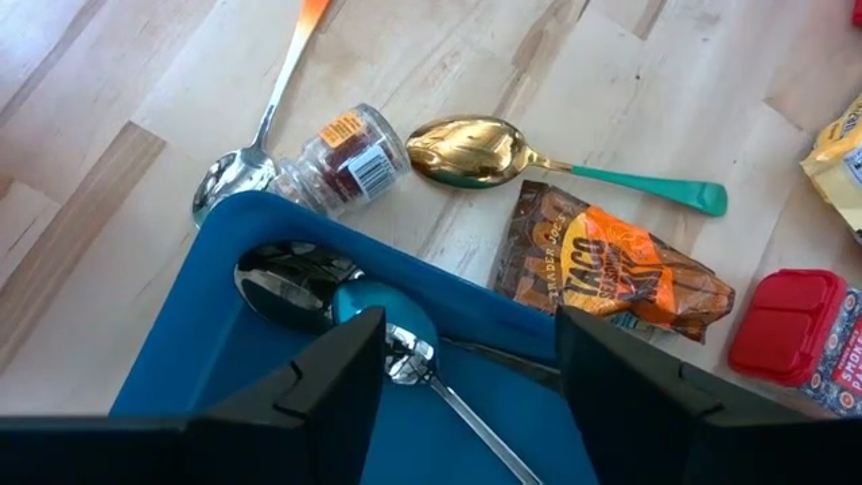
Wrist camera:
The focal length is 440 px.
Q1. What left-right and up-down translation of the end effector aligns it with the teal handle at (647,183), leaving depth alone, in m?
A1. Right: 0.112m, up: 0.004m

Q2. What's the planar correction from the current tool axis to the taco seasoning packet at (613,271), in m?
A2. Right: 0.084m, down: 0.036m

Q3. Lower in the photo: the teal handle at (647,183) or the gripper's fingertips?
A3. The gripper's fingertips

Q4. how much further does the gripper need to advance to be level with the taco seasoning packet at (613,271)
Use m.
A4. 0.117m

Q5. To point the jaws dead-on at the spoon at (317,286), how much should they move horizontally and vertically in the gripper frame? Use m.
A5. Left: 0.061m, down: 0.024m

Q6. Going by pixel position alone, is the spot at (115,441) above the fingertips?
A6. No

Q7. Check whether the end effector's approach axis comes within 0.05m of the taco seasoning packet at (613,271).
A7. No

